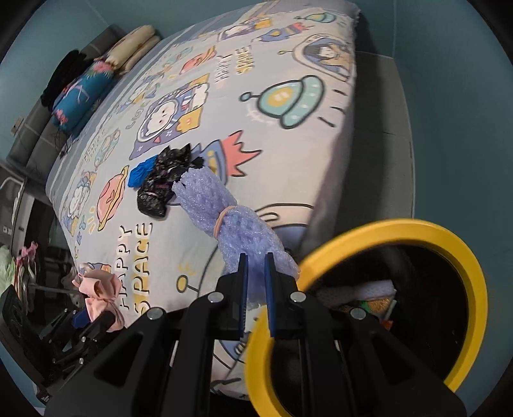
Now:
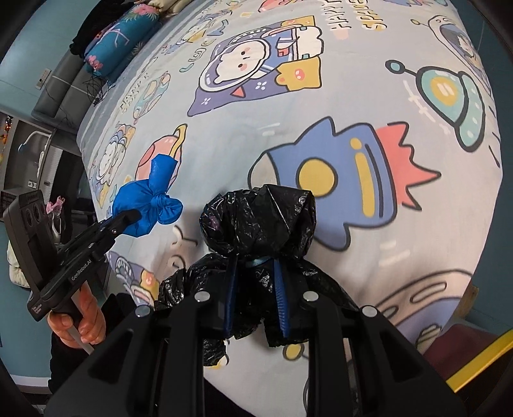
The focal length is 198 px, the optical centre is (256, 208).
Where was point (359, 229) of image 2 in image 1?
hidden
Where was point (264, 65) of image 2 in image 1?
[172, 119]
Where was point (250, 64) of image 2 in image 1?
[166, 119]
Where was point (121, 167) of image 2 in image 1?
[87, 203]
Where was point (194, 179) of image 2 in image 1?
[131, 196]
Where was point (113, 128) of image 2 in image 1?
[79, 176]
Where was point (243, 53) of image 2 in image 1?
[163, 112]
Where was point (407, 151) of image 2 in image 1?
[237, 146]
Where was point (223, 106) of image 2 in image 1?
[149, 150]
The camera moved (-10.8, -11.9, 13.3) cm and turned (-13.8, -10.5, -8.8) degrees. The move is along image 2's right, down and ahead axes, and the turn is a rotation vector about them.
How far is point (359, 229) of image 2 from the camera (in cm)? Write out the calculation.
Match in image 1: hidden, so can't triangulate
Depth by eye ≈ 16.8 cm
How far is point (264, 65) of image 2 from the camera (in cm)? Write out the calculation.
Match in image 1: (172, 119)
Lens distortion: too large to triangulate
Depth by eye ≈ 26.8 cm
